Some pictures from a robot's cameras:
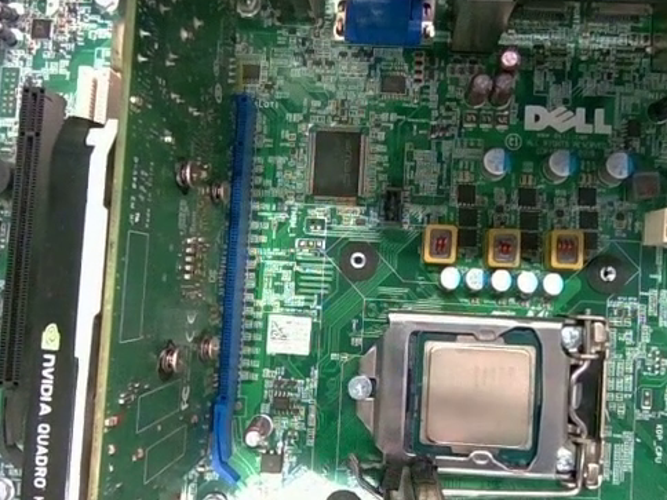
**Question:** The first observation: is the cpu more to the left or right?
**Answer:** right

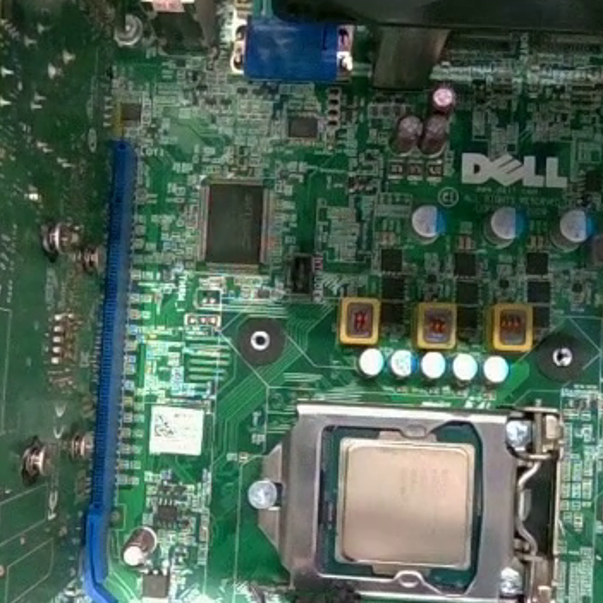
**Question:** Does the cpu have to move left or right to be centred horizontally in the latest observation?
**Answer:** left

